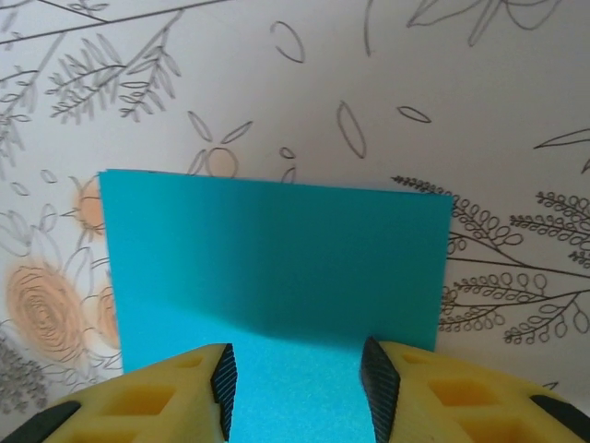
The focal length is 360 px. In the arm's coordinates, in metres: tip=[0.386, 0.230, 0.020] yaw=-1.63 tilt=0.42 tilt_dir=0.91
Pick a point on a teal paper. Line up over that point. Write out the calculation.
Teal paper: at (289, 272)
Spot straight below the gripper: (308, 348)
Error right in the image ≈ -0.004 m
Error up in the image ≈ 0.022 m
Image right, in the arm's axes = (cos(yaw), sin(yaw)) = (cos(-1.63), sin(-1.63)) = (-0.059, -0.998)
Image up, in the arm's axes = (-sin(yaw), cos(yaw)) = (0.998, -0.059)
Move = error right · image right + error up · image up = -0.004 · (-0.059, -0.998) + 0.022 · (0.998, -0.059) = (0.022, 0.003) m
Goal = tip + move = (0.386, 0.230) + (0.022, 0.003) = (0.408, 0.233) m
Length of the move = √(0.022² + 0.003²) = 0.022 m
Lined up to begin with (within 0.02 m)? 0.022 ≥ 0.02, so no
